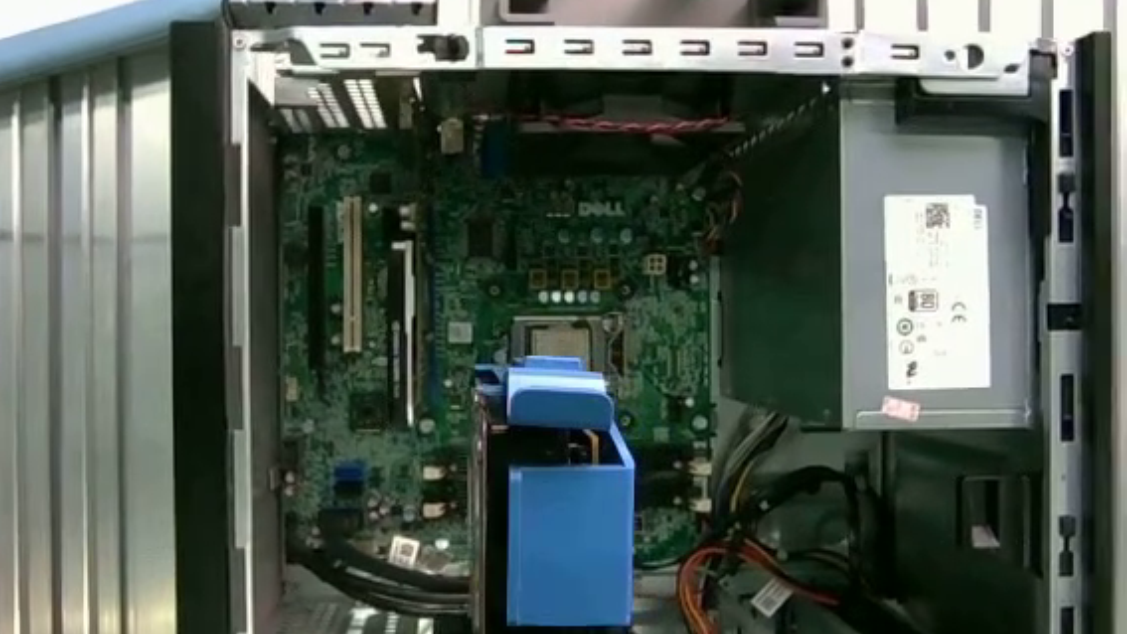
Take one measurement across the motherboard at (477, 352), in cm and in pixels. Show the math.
Physical size ≈ 24.3 cm
Edge pixels: (283, 352), (710, 352)
Size in the image = 710 - 283 = 427 px
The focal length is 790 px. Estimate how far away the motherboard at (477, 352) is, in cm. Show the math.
Distance = focal length * physical size / size in the image = 790 * 24.3 / 427 = 45.0 cm
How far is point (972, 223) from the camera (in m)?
0.313
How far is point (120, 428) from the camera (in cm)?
45.6
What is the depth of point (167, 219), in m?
0.455
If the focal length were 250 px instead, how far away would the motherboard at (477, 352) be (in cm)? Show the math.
Distance = focal length * physical size / size in the image = 250 * 24.3 / 427 = 14.2 cm
